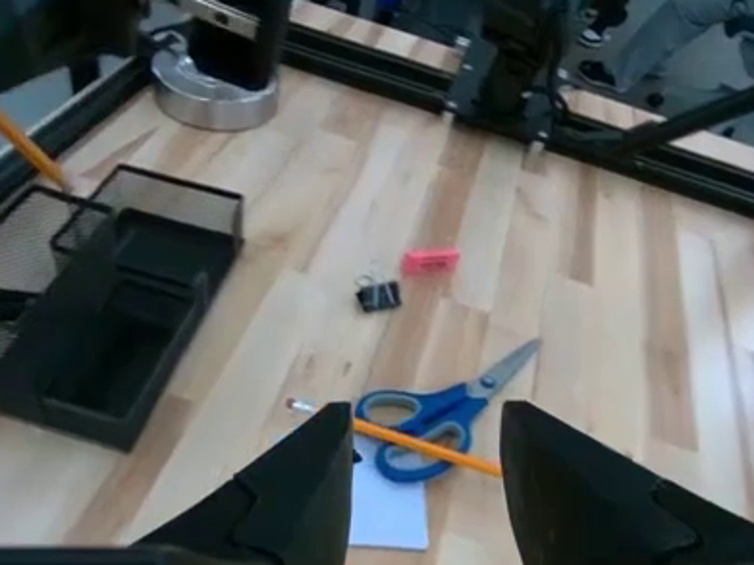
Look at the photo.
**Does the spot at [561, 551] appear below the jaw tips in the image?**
Yes.

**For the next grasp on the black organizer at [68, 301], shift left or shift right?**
I'd say left.

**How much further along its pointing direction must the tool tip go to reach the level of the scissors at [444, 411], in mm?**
296 millimeters ahead.

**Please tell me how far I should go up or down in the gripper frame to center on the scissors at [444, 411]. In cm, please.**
Move the gripper 15.2 centimeters down.

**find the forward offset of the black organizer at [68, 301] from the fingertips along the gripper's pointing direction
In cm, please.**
24.9 centimeters along the approach axis.

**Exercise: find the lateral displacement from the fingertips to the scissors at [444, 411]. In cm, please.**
Close to 3.8 centimeters right.

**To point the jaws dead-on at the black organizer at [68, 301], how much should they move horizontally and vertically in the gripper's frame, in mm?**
Go 190 millimeters left and 56 millimeters down.

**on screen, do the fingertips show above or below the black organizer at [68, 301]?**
In the shot, the fingertips are below the black organizer at [68, 301].

